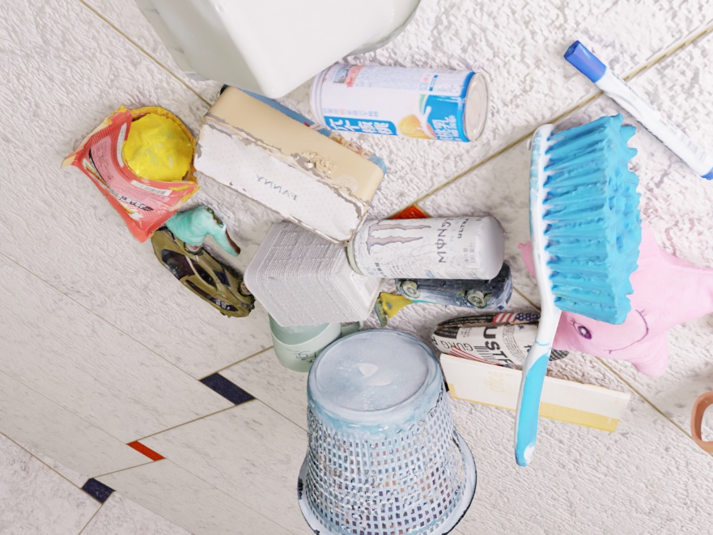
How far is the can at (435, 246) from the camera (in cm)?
71.0
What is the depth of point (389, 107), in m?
0.55
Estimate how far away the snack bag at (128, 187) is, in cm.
79.8
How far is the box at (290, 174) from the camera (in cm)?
68.8
